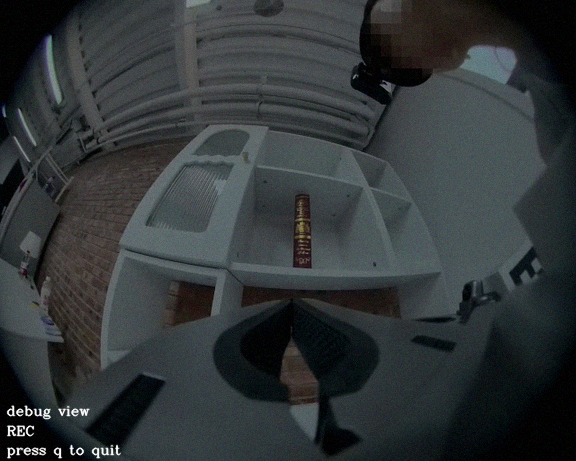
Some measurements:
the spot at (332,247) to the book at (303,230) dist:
25.4 centimeters
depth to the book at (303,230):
38.4 centimeters
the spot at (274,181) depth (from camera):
44.6 centimeters
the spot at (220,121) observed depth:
96.0 centimeters
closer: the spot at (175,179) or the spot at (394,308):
the spot at (175,179)
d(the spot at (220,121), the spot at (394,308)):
185.1 centimeters
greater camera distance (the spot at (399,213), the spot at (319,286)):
the spot at (399,213)
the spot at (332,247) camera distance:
57.6 centimeters
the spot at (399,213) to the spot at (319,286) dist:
52.6 centimeters
